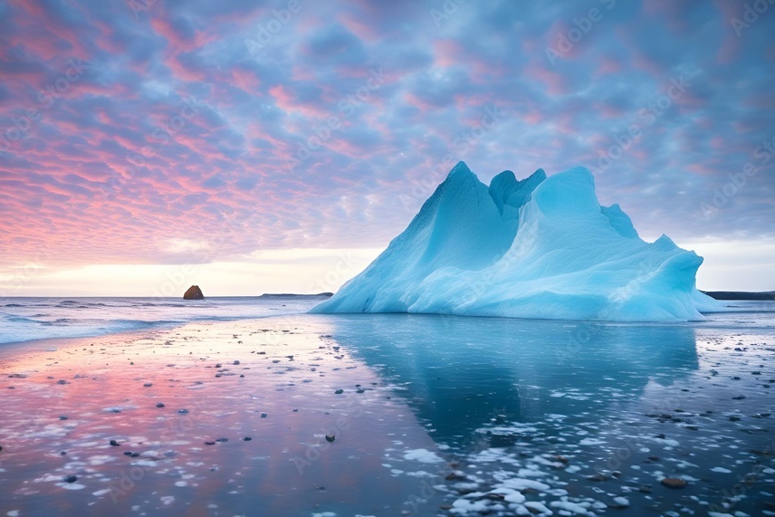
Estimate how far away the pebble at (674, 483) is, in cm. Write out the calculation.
Edges: (660, 482), (688, 483)
Real size ~ 21.1 cm
Size in pixels = sqrt((688 - 660)**2 + (483 - 482)**2) = 28 px
Focal length ~ 480 px
Depth = focal length * real size / size in pixels = 480 * 21.1 / 28 = 361.7 cm
